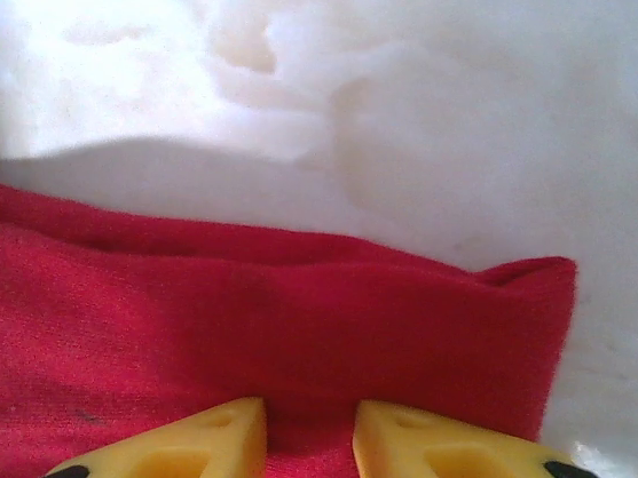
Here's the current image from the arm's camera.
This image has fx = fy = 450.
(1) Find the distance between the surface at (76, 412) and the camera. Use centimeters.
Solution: 9.8 cm.
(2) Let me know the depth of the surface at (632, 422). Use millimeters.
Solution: I'd estimate 74 mm.
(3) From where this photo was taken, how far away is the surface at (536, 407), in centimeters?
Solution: Its depth is about 7.6 cm.
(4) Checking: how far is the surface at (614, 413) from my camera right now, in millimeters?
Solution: It's about 74 mm away.
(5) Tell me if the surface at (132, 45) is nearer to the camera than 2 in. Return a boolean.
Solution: false
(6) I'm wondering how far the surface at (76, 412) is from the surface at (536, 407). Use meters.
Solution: Around 0.094 m, point to point.
